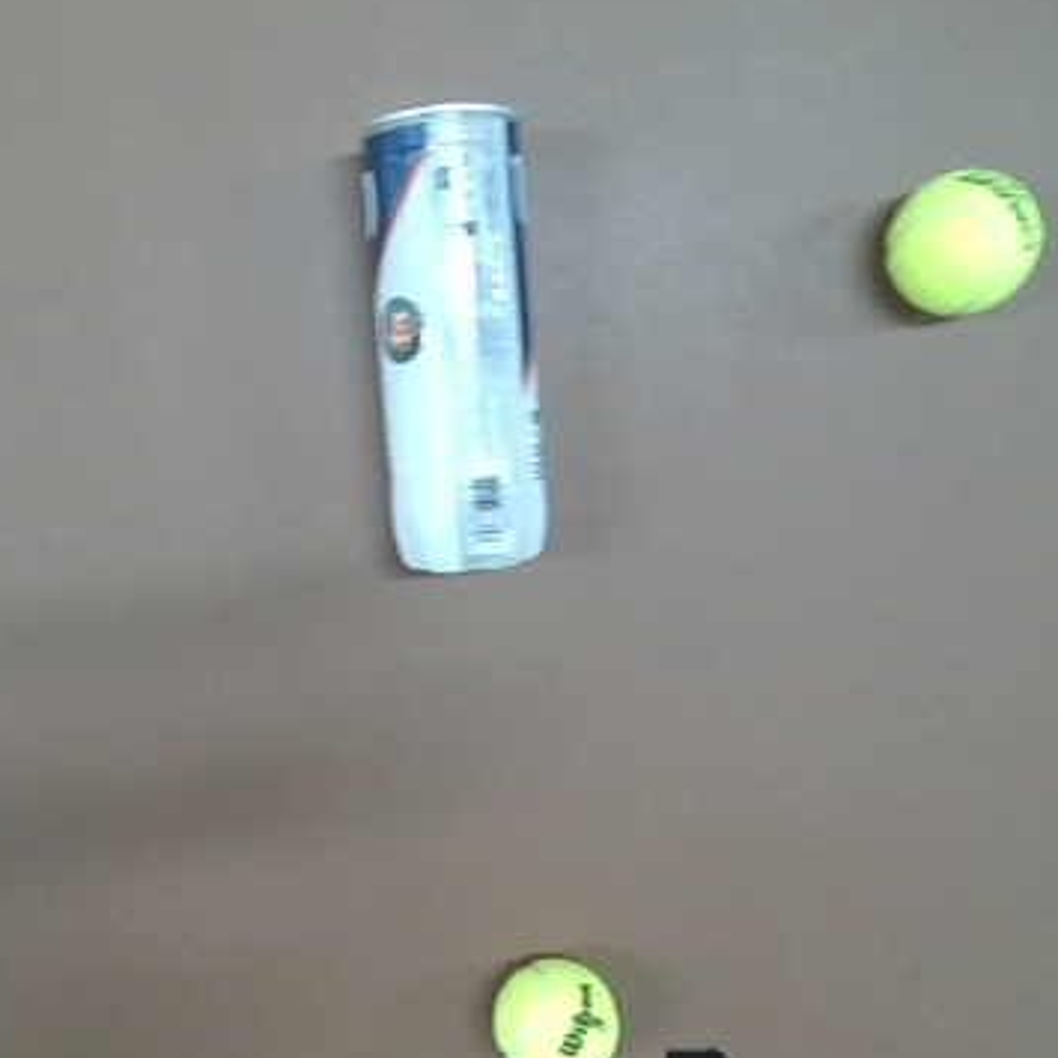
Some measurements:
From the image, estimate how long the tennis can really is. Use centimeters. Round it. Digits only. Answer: 21
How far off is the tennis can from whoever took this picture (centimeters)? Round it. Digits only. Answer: 53
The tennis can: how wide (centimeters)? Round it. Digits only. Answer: 7
